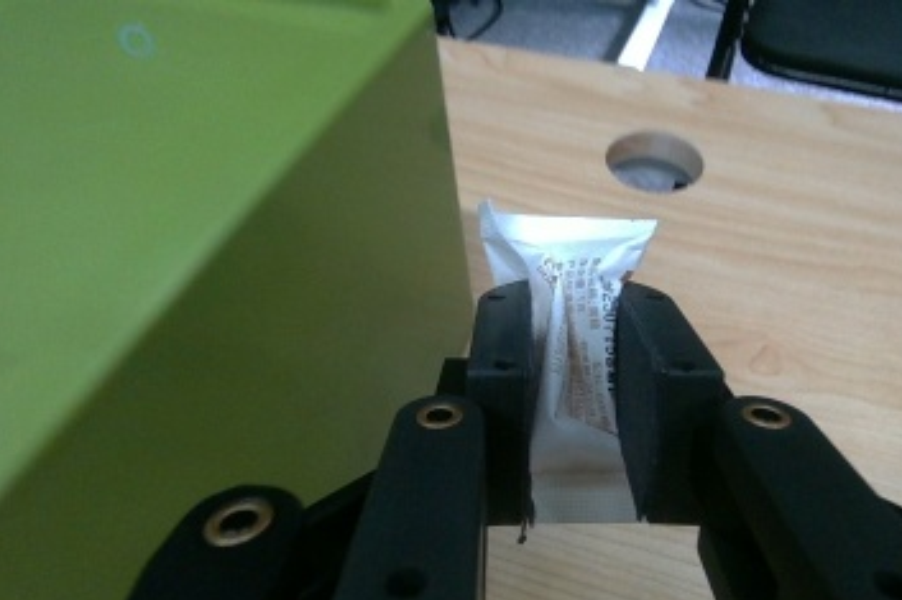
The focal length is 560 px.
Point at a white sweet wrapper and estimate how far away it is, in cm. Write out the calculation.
Location: (573, 254)
Endpoints: (547, 520), (568, 219)
Apparent size = sqrt((568 - 547)**2 + (520 - 219)**2) = 302 px
True size ~ 5.1 cm
Depth = focal length * true size / apparent size = 560 * 5.1 / 302 = 9.5 cm
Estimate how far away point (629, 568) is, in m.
0.170
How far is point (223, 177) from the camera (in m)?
0.089
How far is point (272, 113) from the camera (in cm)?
10.5
